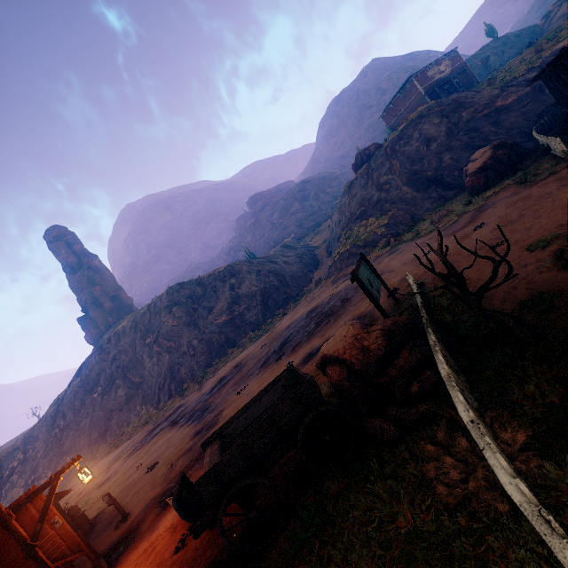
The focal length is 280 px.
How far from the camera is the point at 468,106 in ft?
82.4

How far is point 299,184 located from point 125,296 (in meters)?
48.8

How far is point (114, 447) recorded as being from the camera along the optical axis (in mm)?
28250

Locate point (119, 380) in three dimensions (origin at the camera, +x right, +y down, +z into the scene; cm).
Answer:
(-2353, 1376, 4059)

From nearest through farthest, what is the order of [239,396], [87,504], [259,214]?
1. [239,396]
2. [87,504]
3. [259,214]

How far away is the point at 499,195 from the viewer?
14367 mm

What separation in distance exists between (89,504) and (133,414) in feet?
72.8

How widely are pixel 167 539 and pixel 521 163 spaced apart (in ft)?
76.1

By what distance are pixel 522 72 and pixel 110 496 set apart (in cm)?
4254

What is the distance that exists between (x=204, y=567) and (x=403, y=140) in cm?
3383

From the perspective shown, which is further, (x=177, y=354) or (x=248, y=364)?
(x=177, y=354)

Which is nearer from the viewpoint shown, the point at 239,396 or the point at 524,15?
the point at 239,396

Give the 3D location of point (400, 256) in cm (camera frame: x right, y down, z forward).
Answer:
(718, -172, 1747)

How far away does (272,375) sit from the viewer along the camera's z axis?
13.4 meters

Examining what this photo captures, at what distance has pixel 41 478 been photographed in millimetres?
34875

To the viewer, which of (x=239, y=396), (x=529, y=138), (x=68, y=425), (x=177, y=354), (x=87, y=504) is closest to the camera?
(x=239, y=396)

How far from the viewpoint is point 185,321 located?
37.9m

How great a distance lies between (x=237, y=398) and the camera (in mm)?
14273

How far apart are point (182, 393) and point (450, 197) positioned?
31174 millimetres

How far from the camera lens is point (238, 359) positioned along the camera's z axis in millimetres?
25172

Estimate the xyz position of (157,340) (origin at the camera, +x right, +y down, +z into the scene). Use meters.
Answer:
(-17.27, 7.70, 38.78)

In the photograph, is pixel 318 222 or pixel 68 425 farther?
pixel 318 222

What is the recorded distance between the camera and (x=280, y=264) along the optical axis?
41.7m
